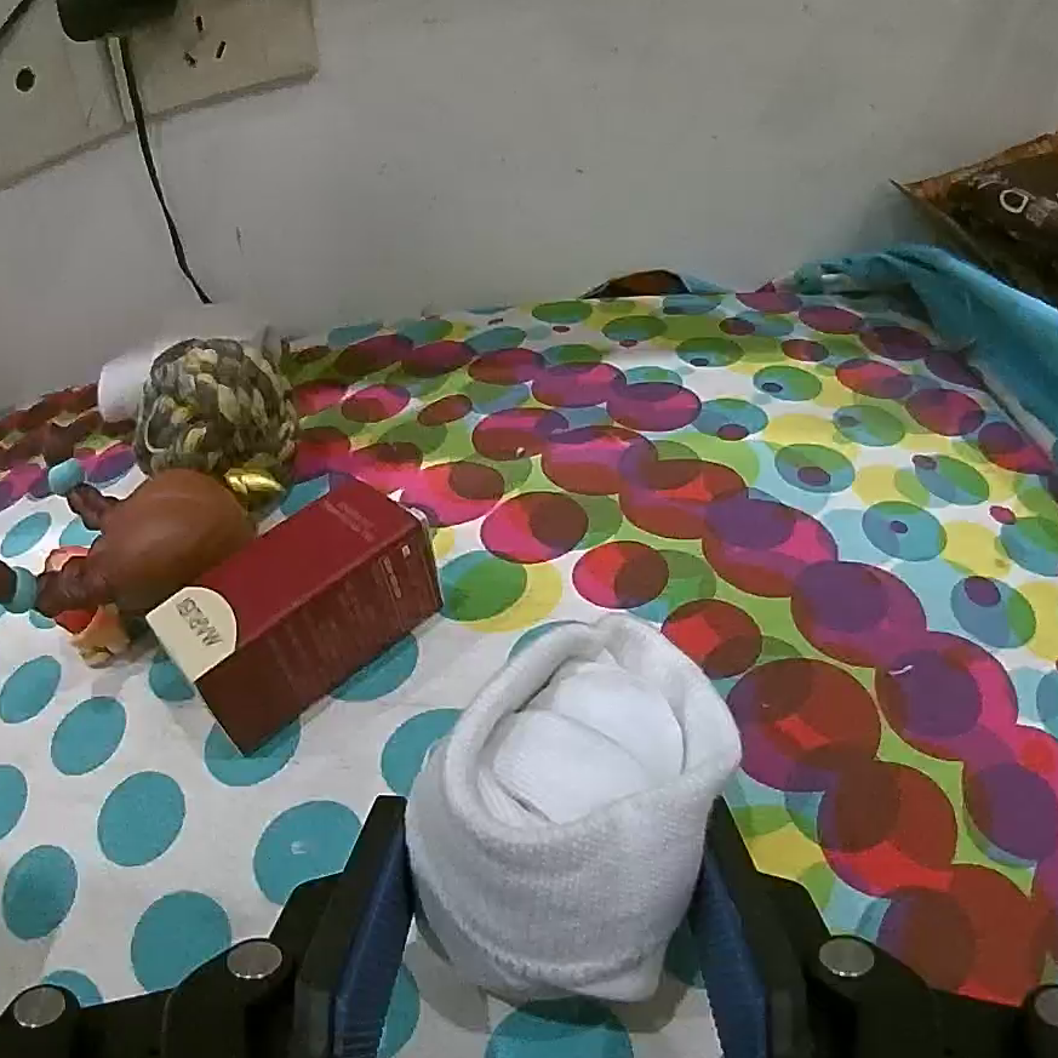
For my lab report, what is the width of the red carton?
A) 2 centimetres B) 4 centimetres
B

